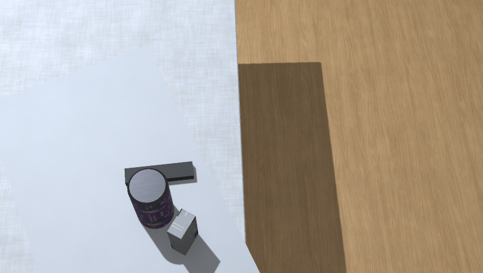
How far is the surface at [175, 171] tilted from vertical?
approx. 90 deg

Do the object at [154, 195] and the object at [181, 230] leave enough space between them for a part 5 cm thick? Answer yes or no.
no

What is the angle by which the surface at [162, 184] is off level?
approx. 0 deg

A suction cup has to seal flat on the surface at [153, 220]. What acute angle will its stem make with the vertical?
approx. 90 deg

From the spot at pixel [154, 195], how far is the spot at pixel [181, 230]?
approx. 7 cm

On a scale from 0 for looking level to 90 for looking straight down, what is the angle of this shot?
approx. 63 deg

